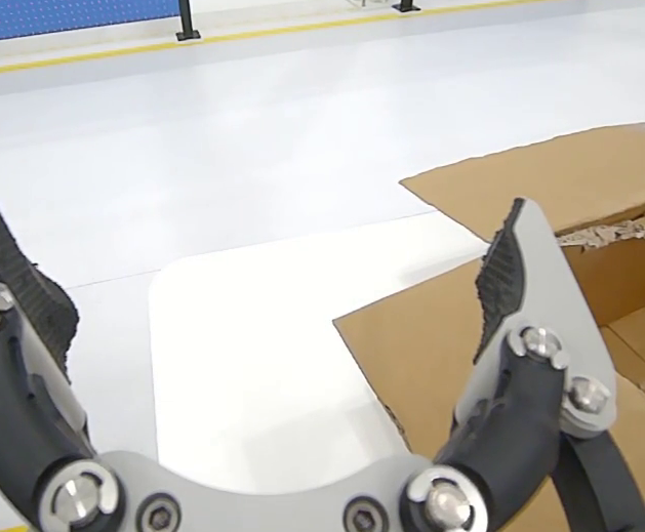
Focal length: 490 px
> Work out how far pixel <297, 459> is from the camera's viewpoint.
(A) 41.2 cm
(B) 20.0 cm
A
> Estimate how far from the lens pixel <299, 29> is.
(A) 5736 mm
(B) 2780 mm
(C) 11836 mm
B
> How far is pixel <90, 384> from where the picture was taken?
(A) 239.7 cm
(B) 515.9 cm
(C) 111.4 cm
C
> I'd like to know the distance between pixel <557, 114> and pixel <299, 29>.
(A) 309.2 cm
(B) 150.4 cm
B
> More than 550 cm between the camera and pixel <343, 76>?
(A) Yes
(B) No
B
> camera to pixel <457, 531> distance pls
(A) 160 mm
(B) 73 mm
B
